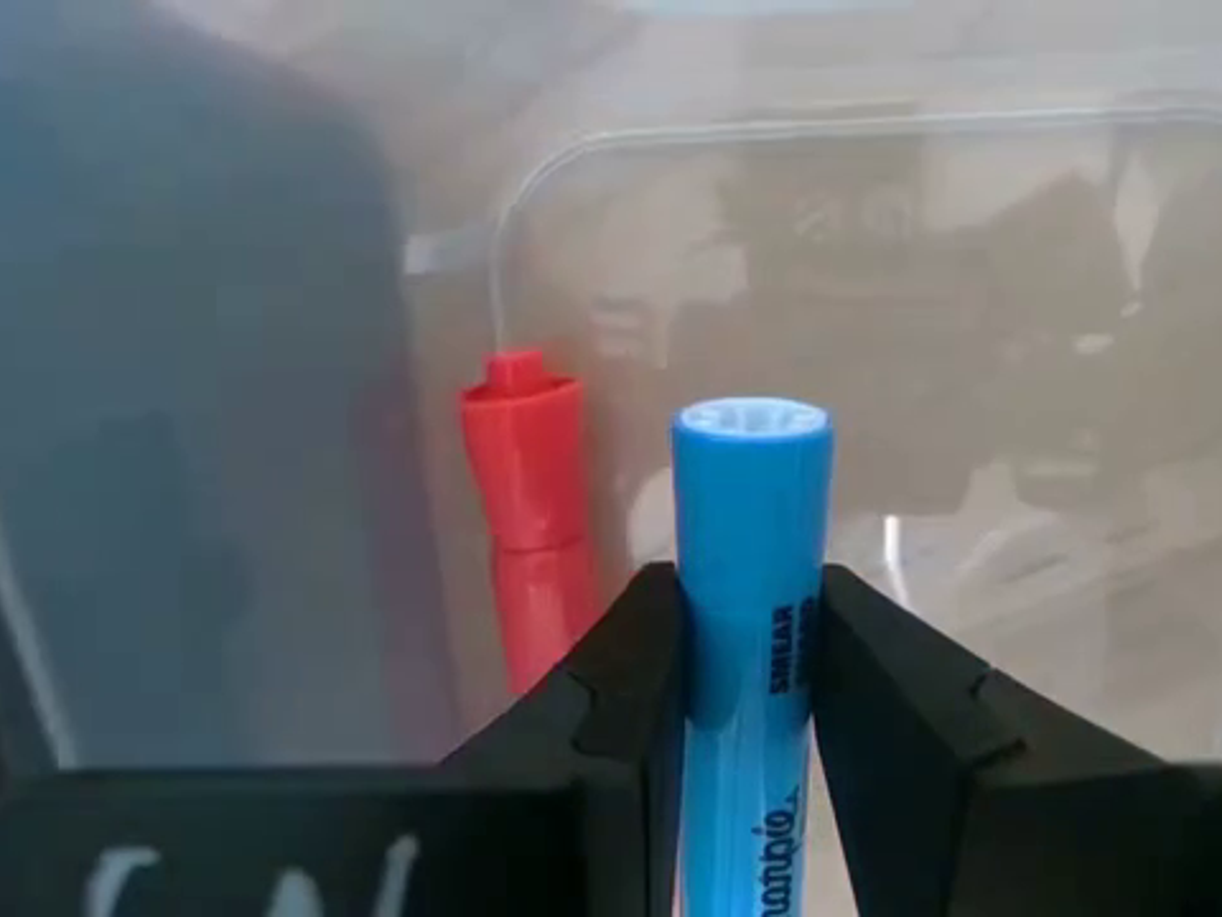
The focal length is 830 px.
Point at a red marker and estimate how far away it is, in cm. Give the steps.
Pixel: (525, 406)
Edges: (490, 523), (587, 515)
Span in pixels = √((587 − 490)² + (523 − 515)²) = 97 px
Physical span ≈ 1.4 cm
Depth = focal length × physical span / span in pixels = 830 × 1.4 / 97 = 12.0 cm
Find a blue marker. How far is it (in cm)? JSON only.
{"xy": [752, 444], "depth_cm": 8.3}
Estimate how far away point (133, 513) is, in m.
0.151
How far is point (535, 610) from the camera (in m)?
0.122
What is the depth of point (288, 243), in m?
0.131
